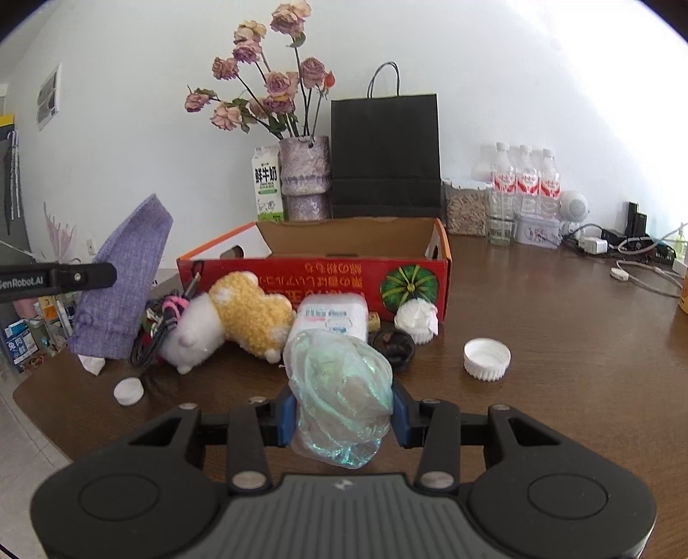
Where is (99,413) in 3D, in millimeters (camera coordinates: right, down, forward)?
(-226, 95, 219)

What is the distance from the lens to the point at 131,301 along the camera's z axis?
22.5cm

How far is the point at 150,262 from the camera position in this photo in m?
0.234

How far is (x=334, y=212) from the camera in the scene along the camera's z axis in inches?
29.57

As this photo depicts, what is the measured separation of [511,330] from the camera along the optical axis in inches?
12.24

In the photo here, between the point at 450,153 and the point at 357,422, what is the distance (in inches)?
30.81

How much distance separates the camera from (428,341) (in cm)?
30.2

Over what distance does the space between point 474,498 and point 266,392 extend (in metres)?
0.224

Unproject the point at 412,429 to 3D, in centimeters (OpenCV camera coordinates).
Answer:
(2.1, 3.6, 9.2)

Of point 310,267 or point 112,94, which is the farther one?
point 112,94

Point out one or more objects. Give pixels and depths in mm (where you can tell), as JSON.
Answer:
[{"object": "black cable", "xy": [150, 344]}, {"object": "white ridged cap", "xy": [486, 359], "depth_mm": 249}, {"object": "crumpled iridescent plastic wrapper", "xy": [339, 387], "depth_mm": 119}, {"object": "tissue pack", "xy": [333, 315], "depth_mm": 272}, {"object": "yellow plush toy", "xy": [254, 314], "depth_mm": 274}]

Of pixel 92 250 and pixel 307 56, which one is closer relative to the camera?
pixel 307 56

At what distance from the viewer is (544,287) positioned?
0.408 m

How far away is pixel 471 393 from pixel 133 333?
28.7 cm

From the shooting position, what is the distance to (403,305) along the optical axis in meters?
0.316

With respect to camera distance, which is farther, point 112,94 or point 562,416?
point 112,94

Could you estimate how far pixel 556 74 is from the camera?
51.1 centimetres

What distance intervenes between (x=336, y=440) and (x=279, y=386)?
0.150 meters
